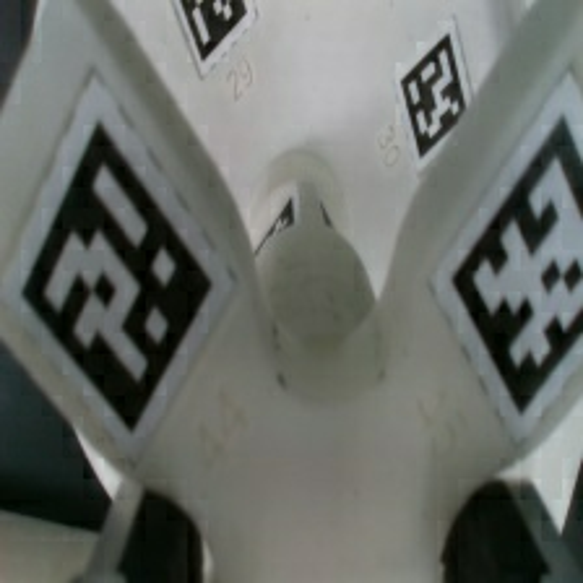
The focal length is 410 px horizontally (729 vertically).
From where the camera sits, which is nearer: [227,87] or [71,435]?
[227,87]

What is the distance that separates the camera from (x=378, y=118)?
0.548 feet

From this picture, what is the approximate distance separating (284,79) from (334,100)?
20 millimetres

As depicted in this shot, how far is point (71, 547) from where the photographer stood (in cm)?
19.4

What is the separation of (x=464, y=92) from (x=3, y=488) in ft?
0.753

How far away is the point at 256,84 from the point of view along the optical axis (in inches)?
6.28

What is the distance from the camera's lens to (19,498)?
0.196 m

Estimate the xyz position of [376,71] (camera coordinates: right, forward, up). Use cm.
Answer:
(3.2, 16.3, 4.8)

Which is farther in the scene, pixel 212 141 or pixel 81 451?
pixel 81 451

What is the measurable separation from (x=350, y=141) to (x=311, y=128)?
1.7 cm

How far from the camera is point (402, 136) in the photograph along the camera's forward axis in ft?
0.555

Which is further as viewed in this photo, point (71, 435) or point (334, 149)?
point (71, 435)

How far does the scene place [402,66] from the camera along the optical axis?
16.3cm

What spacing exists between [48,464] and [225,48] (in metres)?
0.136

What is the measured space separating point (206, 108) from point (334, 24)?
0.052m

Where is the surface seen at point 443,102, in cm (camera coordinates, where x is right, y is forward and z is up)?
(6.0, 16.7, 4.2)

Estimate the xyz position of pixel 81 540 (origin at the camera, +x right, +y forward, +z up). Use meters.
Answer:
(-0.102, 0.197, -0.068)

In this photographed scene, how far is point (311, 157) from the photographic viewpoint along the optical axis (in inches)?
6.37

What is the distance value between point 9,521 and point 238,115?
15.5 cm

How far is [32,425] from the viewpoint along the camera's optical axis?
18.7 cm

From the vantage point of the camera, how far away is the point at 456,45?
0.162 meters
